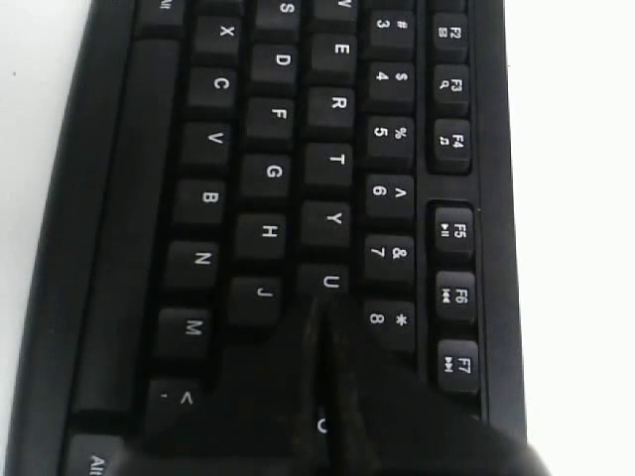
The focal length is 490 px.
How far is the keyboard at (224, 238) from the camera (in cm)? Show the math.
True span ≈ 14.1 cm
Edges: (41, 238), (513, 238)
Span in the image = 513 − 41 = 472 px
Depth = focal length × true span / span in the image = 490 × 14.1 / 472 = 14.6 cm
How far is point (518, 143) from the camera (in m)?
0.171
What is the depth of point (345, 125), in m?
0.150
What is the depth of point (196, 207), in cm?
14.4
